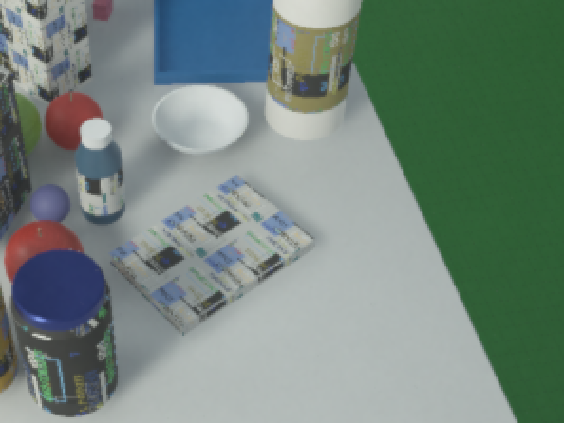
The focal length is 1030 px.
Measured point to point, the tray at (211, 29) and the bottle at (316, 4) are 28.2 cm apart.
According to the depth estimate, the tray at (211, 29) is 128.5 cm from the camera.
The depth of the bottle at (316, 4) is 103.0 cm.
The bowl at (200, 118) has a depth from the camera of 117.5 cm.
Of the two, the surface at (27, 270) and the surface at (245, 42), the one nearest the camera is the surface at (27, 270).
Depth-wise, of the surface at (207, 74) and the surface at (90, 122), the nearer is the surface at (90, 122).
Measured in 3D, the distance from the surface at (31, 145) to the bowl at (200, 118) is 19.9 cm.
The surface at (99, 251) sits 104.0 cm from the camera.
